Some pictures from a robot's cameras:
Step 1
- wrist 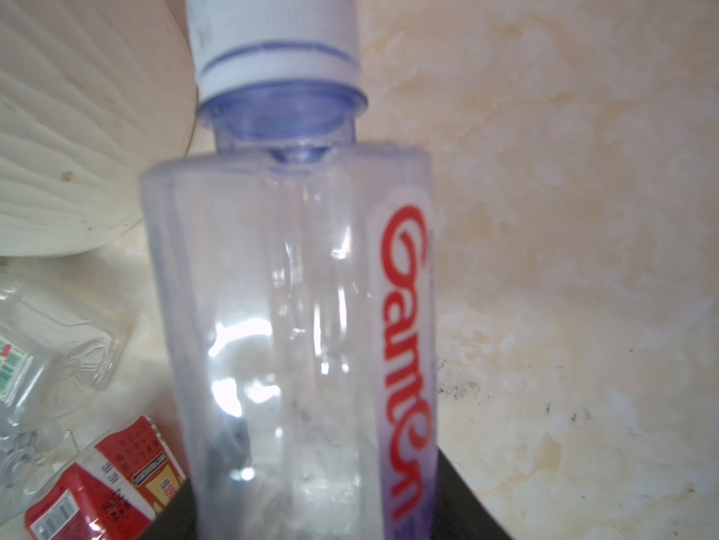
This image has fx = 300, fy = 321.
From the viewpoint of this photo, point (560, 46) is 23 cm away.
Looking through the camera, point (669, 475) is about 21 cm away.
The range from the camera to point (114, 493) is 15 cm.
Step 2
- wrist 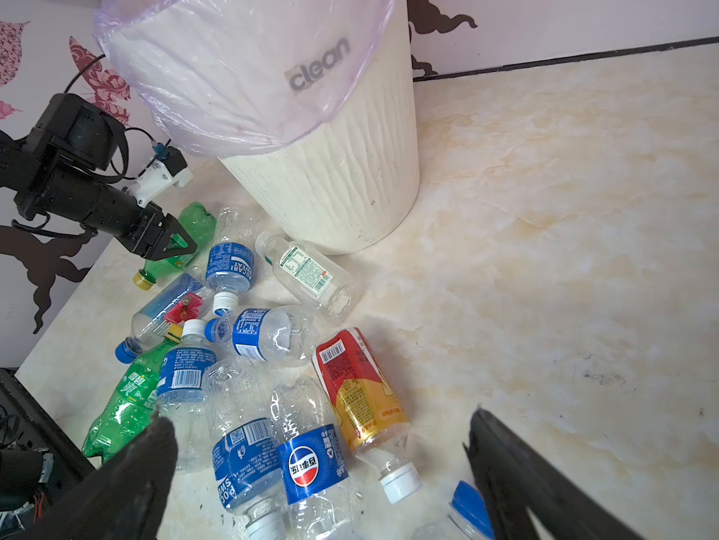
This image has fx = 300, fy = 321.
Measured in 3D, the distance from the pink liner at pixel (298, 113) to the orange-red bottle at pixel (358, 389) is 22 cm.
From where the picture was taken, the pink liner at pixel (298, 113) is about 23 cm away.
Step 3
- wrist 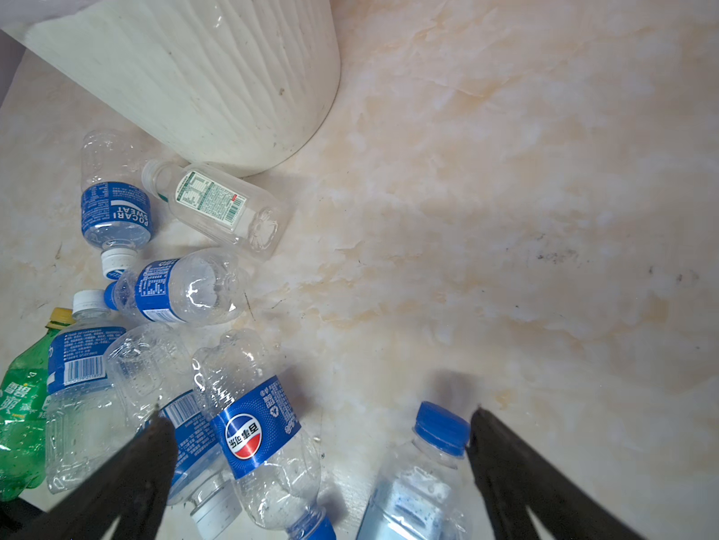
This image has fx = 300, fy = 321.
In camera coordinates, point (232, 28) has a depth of 18 cm.
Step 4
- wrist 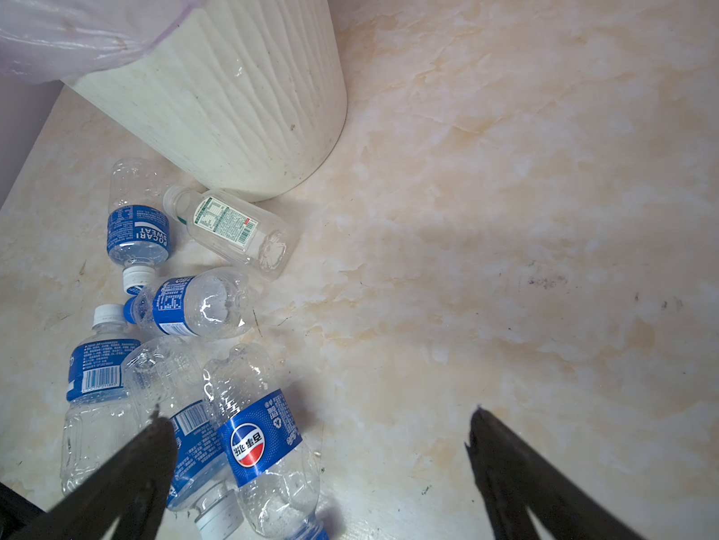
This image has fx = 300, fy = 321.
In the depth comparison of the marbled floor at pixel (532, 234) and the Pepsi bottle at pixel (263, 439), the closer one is the Pepsi bottle.
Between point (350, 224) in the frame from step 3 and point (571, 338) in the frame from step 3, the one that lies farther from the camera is point (350, 224) in the frame from step 3.
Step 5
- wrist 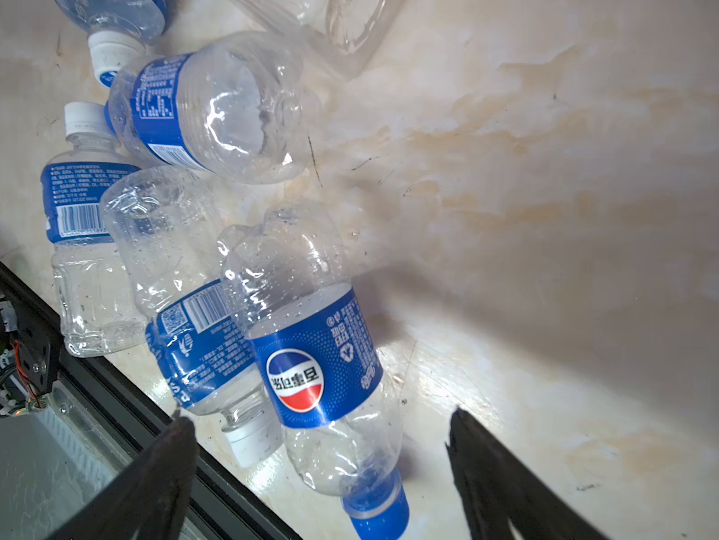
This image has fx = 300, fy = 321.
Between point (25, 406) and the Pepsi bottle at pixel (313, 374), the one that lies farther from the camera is point (25, 406).
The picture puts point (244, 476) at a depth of 22 cm.
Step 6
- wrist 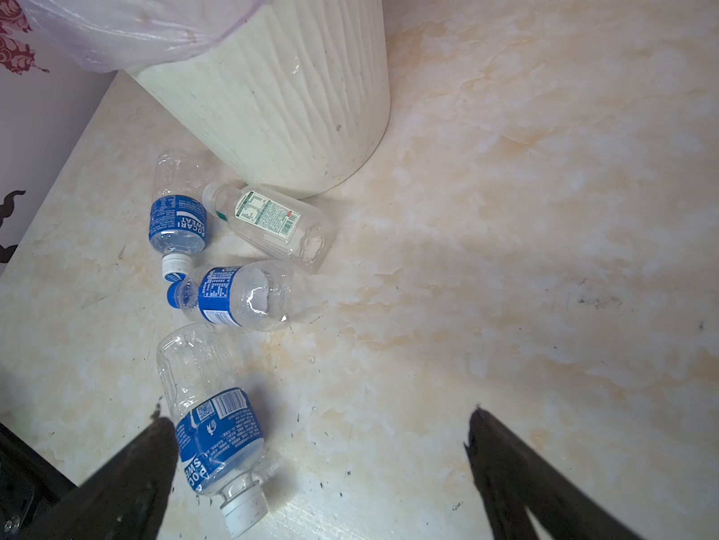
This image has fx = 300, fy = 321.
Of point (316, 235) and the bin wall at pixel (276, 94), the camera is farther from point (316, 235).
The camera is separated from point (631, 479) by 22 cm.
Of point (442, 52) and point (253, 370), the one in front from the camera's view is point (253, 370).
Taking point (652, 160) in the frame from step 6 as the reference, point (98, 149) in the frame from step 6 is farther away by 23 cm.
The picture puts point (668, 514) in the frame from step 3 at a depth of 21 cm.
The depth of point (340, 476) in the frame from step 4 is 25 cm.
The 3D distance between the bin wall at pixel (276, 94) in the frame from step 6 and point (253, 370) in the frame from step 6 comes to 24 cm.
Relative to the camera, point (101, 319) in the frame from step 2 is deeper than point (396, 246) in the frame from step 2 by 10 cm.
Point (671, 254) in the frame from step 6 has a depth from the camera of 26 cm.
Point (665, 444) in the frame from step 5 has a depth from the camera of 14 cm.
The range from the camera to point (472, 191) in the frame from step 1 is 22 cm.
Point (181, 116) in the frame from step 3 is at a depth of 22 cm.
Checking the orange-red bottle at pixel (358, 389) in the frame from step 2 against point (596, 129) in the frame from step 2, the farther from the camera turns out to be point (596, 129) in the frame from step 2.
